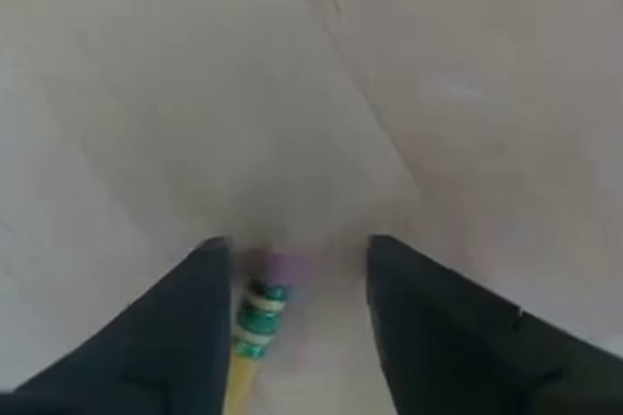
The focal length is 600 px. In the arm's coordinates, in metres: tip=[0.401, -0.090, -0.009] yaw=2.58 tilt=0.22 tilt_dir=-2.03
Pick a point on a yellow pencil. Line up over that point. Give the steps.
Yellow pencil: at (259, 323)
Spot straight below the gripper: (302, 268)
Error right in the image ≈ -0.008 m
Error up in the image ≈ -0.006 m
Image right, in the arm's axes = (cos(yaw), sin(yaw)) = (cos(2.58), sin(2.58)) = (-0.846, 0.533)
Image up, in the arm's axes = (-sin(yaw), cos(yaw)) = (-0.533, -0.846)
Move = error right * image right + error up * image up = -0.008 * (-0.846, 0.533) + (-0.006) * (-0.533, -0.846) = (0.010, 0.001) m
Goal = tip + move = (0.401, -0.090) + (0.010, 0.001) = (0.411, -0.089) m
Distance to move = sqrt(0.010^2 + 0.001^2) = 0.010 m
Already lined up (within 0.02 m)? 0.010 < 0.02, so yes
